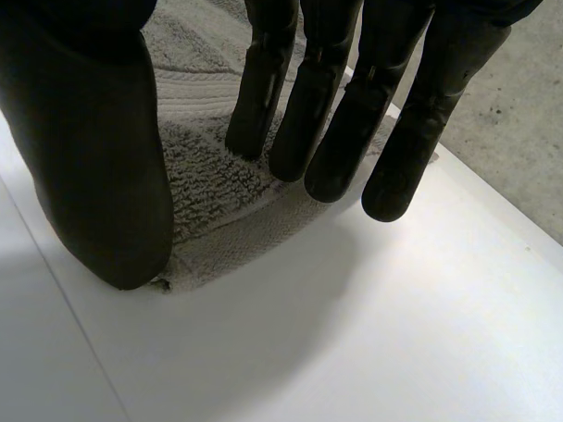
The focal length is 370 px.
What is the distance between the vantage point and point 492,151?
50.0 cm

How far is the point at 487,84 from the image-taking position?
492 mm

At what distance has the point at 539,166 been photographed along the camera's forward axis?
1.546 ft

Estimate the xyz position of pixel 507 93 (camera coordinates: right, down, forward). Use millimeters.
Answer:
(298, -156, 480)

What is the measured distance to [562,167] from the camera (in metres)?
0.457

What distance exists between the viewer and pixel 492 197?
46.2cm

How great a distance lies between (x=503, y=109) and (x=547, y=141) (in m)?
0.067

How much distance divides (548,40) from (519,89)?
0.060 m

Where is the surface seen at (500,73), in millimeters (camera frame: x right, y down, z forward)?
(290, -182, 481)

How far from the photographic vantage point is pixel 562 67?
1.455ft

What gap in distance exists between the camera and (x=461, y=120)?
0.517 metres

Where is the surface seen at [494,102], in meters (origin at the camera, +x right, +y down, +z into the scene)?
(0.286, -0.147, 0.490)

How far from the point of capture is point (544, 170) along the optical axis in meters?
0.469

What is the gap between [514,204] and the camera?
1.618 ft
